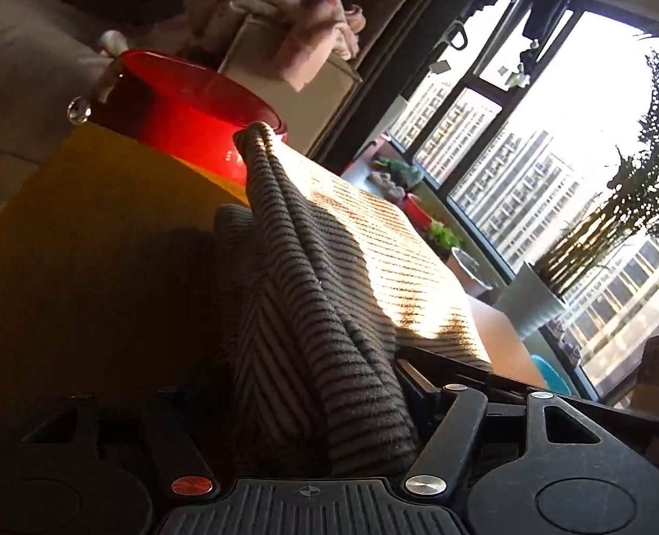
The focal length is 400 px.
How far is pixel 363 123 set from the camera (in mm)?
1293

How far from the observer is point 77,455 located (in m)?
0.060

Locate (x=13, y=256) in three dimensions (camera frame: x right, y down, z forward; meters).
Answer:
(-0.144, -0.006, 0.139)

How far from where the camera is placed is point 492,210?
8.736ft

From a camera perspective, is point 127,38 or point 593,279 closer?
point 127,38

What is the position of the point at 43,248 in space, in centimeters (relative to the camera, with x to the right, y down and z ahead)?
(-13.6, -1.0, 15.4)

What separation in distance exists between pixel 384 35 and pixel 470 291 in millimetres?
1655

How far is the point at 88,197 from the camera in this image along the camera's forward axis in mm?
199

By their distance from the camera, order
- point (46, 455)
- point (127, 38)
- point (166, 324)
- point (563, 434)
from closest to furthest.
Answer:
point (46, 455)
point (563, 434)
point (166, 324)
point (127, 38)

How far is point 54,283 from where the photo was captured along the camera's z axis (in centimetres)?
14.6

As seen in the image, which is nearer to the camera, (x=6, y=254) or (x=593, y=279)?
(x=6, y=254)

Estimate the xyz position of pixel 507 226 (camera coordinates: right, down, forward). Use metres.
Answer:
(1.222, -0.285, 2.524)

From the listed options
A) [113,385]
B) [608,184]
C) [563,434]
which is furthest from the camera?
[608,184]

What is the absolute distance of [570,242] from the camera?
172.1cm

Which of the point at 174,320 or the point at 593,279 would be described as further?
the point at 593,279

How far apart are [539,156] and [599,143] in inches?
19.26

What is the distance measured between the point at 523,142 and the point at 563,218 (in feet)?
2.303

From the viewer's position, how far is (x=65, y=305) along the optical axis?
0.469 ft

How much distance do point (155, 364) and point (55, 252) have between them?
0.250 feet

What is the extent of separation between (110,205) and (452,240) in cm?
246.6

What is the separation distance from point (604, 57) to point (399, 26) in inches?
90.77

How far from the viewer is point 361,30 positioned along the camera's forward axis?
75.0 centimetres

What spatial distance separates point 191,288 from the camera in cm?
20.1
